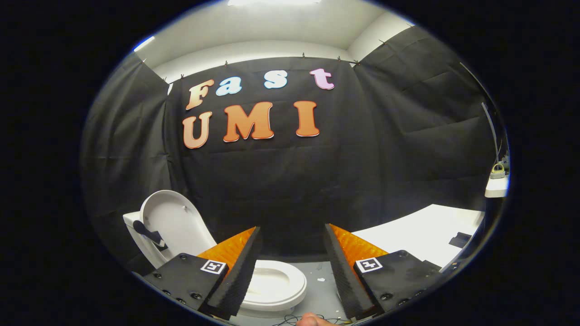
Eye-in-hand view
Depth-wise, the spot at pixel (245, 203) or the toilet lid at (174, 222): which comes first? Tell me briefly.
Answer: The toilet lid at (174, 222), by the look of it.
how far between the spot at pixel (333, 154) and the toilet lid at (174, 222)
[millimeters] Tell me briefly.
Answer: Close to 1113 millimeters.
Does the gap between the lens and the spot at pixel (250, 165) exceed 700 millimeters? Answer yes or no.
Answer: yes
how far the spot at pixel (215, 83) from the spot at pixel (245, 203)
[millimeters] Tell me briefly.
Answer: Roughly 1373 millimeters.
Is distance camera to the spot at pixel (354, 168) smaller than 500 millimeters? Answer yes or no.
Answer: no
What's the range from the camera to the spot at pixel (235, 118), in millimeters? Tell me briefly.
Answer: 1099 millimeters.
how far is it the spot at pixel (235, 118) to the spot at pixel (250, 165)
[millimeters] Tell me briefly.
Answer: roughly 479 millimeters
